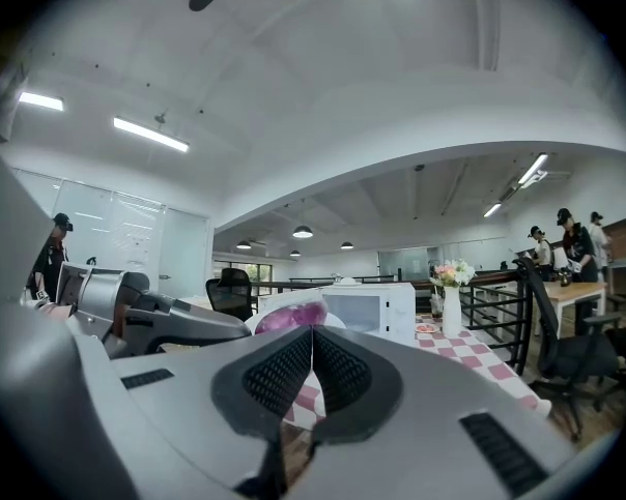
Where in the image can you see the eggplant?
(290, 318)

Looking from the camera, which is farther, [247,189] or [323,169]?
[247,189]

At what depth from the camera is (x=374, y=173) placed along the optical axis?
1.512m

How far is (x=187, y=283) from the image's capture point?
102.55 inches

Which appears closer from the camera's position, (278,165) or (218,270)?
(278,165)

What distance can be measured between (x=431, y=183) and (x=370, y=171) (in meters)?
2.973

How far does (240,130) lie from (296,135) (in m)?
1.087

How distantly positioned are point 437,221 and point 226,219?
6086 mm

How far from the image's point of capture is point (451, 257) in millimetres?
4183

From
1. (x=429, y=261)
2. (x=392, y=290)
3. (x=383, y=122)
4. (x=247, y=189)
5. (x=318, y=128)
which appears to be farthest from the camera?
(x=429, y=261)

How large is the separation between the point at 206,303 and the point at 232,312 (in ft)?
1.340

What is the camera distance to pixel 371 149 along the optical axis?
1.429 metres

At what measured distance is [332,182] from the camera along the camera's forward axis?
173.2 cm

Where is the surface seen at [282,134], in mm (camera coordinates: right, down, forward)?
(-543, -2036, 2368)

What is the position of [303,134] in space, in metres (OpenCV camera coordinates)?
(-0.157, -1.765, 2.070)

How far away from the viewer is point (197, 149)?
2.467 meters

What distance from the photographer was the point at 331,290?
0.726 m

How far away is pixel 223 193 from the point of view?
3.284 meters
